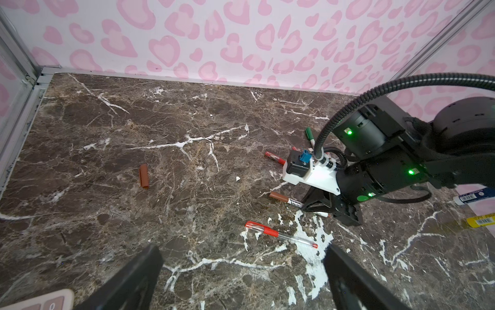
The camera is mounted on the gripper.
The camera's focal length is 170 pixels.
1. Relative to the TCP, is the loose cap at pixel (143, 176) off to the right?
no
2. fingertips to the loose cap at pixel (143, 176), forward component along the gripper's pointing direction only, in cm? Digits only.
20.7
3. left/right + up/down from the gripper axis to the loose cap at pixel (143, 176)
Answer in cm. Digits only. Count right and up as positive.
(-17.4, -8.7)
